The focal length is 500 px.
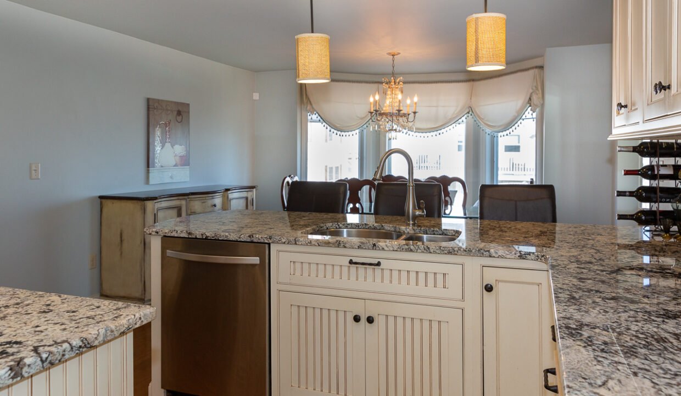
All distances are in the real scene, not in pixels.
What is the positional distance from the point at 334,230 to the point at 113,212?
2.35m

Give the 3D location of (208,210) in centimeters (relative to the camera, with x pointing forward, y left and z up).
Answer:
(478, 125, -12)

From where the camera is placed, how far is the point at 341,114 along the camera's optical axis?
6438 millimetres

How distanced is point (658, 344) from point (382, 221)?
189 cm

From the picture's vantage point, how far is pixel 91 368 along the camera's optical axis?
992mm

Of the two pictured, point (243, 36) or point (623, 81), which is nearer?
point (623, 81)

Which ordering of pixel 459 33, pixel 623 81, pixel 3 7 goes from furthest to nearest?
pixel 459 33 → pixel 3 7 → pixel 623 81

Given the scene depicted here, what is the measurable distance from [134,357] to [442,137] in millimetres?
4577

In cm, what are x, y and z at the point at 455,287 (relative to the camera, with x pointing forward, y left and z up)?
(192, -44, -34)

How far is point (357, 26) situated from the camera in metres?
4.20

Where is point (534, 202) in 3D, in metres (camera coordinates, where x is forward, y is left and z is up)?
(2.88, -1.10, -0.02)

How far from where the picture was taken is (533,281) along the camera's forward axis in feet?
5.95

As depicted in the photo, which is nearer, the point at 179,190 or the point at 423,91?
the point at 179,190

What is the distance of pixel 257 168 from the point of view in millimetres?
6520

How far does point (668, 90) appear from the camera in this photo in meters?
1.24

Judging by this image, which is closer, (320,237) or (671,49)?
(671,49)

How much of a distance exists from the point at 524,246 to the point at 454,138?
4722 mm

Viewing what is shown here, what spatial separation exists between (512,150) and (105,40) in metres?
4.53

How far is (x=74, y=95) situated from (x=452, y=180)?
384cm

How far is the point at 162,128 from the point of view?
4.82 metres

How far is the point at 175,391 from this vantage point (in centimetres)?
236

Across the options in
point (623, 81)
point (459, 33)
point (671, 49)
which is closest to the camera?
point (671, 49)

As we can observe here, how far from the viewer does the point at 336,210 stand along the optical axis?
3254 millimetres
